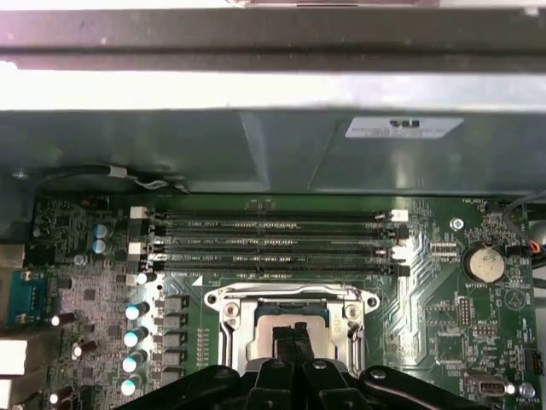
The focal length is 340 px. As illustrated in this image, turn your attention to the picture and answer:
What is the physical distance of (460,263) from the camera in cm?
20.1

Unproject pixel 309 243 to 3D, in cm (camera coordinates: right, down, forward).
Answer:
(2.3, 2.1, 20.2)

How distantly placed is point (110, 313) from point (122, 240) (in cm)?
4.4

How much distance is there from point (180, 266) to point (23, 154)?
0.326ft

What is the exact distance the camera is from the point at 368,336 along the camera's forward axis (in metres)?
0.20

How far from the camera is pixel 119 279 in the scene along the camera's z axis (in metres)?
0.20

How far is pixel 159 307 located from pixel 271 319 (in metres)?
0.07

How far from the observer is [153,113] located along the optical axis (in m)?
0.06

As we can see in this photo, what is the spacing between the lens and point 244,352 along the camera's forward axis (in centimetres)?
19.1

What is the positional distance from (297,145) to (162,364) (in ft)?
0.50

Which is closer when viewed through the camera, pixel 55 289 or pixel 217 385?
pixel 217 385

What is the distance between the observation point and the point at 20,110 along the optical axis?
2.38 inches

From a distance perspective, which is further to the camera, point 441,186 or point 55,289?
point 55,289

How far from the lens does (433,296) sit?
0.652 feet

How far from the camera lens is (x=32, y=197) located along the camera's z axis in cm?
17.5

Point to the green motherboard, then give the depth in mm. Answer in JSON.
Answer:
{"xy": [444, 333], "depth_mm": 196}

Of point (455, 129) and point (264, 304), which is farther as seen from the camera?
point (264, 304)

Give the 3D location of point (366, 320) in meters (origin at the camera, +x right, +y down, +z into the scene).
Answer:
(0.056, 0.066, 0.197)
